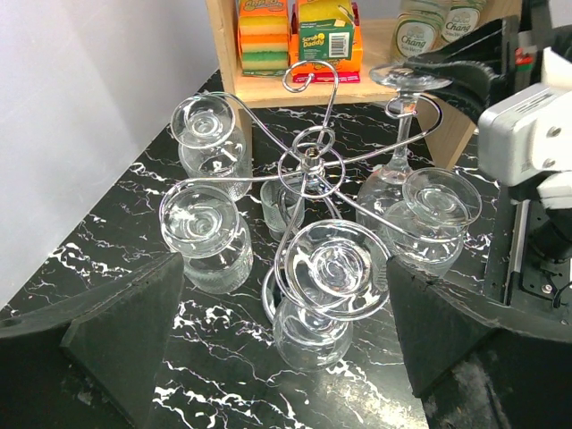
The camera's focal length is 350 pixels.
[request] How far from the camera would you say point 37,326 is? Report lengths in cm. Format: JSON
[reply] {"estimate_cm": 7.0}
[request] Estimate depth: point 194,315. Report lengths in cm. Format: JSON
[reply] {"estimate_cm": 55.4}
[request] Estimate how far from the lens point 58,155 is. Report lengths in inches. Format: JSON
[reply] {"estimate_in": 22.1}
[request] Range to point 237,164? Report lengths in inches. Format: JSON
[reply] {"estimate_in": 13.6}
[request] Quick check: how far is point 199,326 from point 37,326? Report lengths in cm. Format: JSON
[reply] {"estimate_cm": 50.5}
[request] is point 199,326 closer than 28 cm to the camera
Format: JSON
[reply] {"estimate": false}
